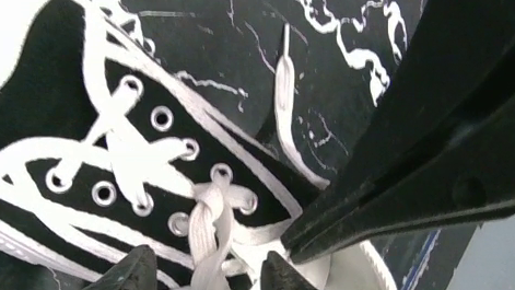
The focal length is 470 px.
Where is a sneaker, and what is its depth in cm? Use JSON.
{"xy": [11, 106], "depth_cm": 15.3}
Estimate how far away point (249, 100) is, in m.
0.26
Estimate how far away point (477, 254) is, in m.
0.45
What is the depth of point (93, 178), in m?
0.16
